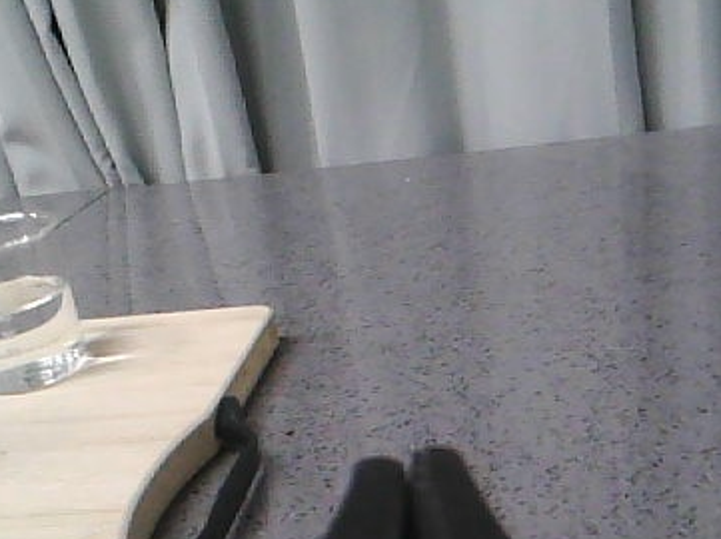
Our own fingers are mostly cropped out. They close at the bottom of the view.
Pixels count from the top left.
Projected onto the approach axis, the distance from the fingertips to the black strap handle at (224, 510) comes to 14.8cm.
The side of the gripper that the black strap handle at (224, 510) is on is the left.
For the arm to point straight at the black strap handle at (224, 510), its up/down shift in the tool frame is 10.1cm down.
